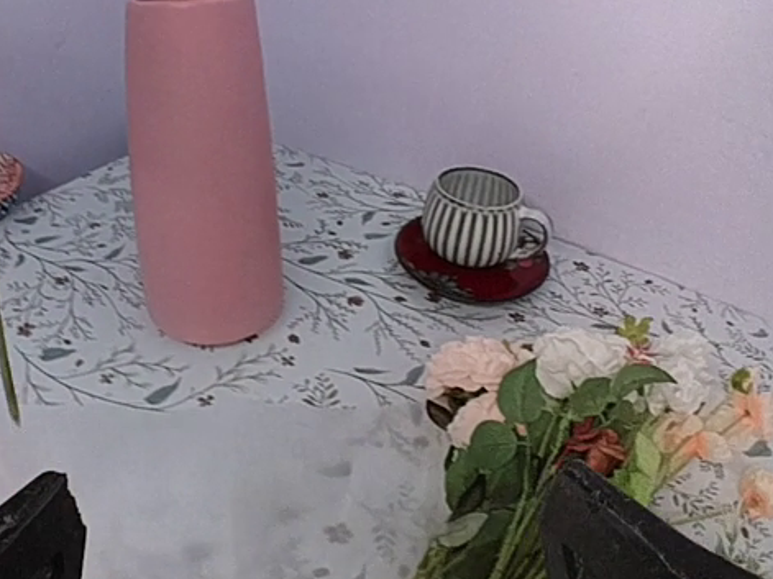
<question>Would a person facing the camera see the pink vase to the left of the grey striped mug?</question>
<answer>No</answer>
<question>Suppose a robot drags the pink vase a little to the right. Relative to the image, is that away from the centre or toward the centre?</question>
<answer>Toward the centre</answer>
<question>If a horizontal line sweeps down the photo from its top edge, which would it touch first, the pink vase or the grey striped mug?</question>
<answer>The pink vase</answer>
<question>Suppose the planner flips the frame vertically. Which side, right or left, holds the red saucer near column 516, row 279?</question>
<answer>Right</answer>
